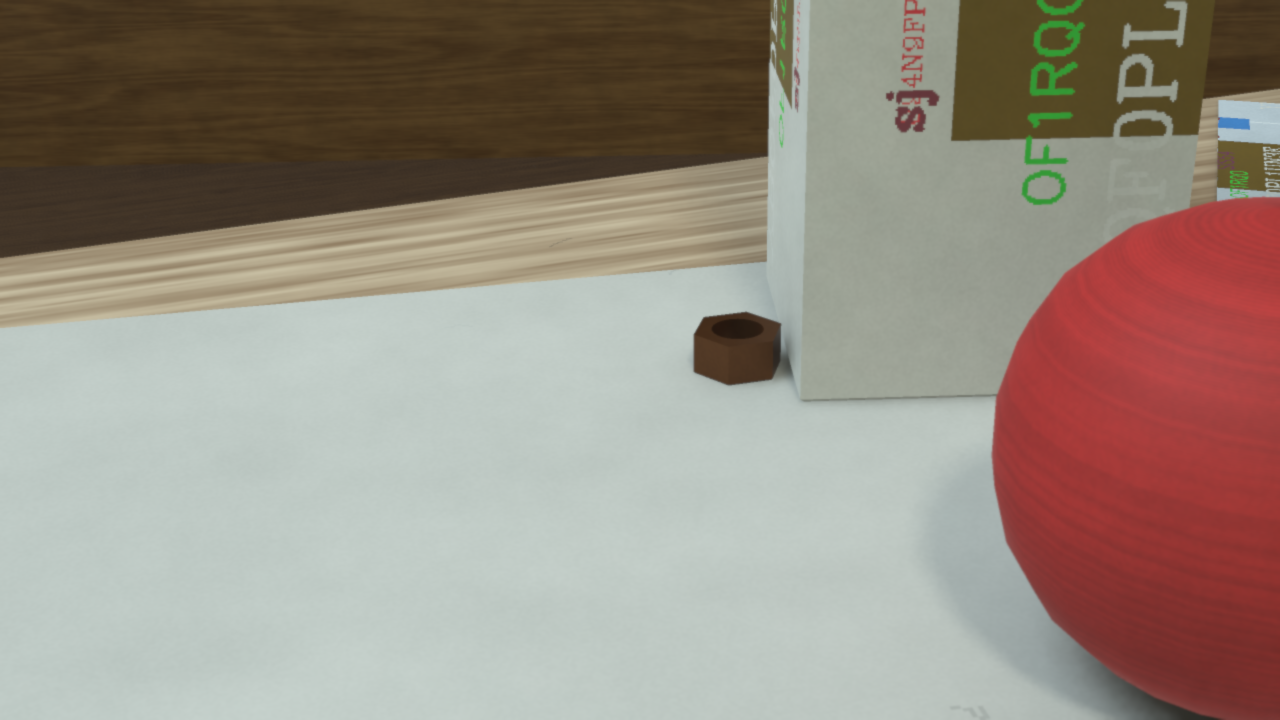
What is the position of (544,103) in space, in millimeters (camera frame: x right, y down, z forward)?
(-174, -468, 3024)

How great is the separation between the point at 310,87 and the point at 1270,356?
2937mm

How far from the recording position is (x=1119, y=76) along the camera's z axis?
29.5 centimetres

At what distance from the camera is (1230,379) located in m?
0.19

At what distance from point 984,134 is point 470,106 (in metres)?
2.78

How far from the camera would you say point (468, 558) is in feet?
0.88

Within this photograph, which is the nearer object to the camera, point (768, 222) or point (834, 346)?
point (834, 346)

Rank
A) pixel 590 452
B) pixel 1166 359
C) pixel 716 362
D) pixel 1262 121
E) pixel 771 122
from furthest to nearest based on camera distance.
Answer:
pixel 1262 121, pixel 771 122, pixel 716 362, pixel 590 452, pixel 1166 359

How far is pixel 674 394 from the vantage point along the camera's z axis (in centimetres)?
32.4

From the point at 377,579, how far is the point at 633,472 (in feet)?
0.17

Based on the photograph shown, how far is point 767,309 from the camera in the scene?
36.3 centimetres

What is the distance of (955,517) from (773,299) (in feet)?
0.32

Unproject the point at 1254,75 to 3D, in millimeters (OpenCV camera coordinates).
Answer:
(1117, -517, 3012)

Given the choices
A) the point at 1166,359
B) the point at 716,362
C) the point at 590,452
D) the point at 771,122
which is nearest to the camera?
the point at 1166,359

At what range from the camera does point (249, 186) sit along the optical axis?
2.93 meters

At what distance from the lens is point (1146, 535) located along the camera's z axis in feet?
0.65

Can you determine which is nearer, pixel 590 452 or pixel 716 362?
pixel 590 452

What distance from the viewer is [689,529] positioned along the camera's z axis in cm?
27.6

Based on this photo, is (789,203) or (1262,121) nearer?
(789,203)

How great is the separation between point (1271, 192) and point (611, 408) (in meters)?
0.21

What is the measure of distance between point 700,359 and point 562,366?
0.03 metres

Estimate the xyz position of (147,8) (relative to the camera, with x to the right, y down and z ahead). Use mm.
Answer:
(-876, -626, 2948)

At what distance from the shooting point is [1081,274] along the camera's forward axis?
8.66 inches
